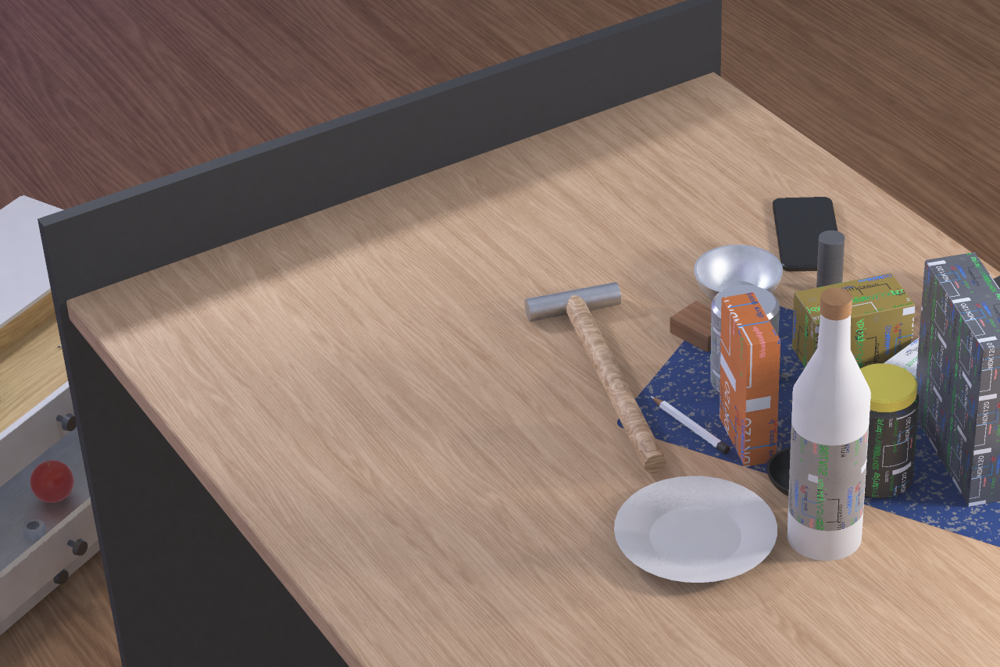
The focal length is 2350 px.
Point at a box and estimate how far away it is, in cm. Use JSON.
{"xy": [749, 378], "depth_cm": 243.5}
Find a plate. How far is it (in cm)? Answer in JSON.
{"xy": [695, 529], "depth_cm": 242.1}
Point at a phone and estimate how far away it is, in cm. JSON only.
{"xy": [801, 230], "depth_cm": 285.4}
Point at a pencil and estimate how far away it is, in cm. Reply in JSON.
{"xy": [692, 426], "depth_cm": 255.1}
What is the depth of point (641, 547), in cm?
239.2
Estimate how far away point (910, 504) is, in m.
2.443
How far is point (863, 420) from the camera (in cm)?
229.0
